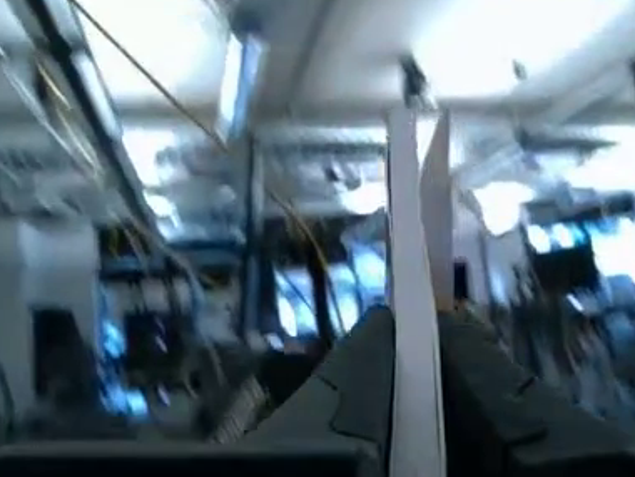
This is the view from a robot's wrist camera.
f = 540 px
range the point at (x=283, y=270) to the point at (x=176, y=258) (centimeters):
74
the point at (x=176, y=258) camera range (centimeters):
350
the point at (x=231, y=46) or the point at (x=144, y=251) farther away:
point at (x=144, y=251)
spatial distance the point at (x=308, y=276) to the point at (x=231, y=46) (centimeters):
134
